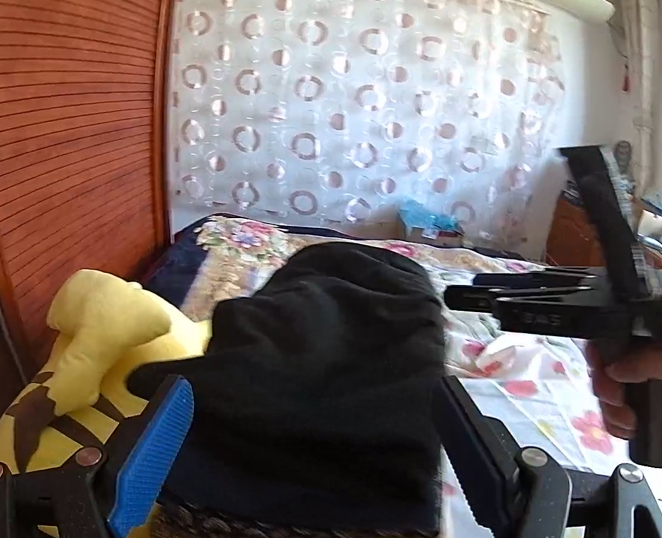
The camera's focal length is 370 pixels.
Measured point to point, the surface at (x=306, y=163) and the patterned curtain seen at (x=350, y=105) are thirty-eight centimetres apart.
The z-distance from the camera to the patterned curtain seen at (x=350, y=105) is one hundred seventy-seven centimetres.
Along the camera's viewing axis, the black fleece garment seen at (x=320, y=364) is twenty-one centimetres out.
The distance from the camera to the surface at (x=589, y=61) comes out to one hundred fifty-nine centimetres.
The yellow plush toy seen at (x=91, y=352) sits thirty-three centimetres from the camera.
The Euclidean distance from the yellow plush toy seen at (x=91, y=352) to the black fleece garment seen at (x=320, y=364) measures twenty-eight centimetres.
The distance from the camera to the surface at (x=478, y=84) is one hundred seventy centimetres.
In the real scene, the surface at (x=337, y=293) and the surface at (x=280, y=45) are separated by one hundred eighty centimetres, point to point.
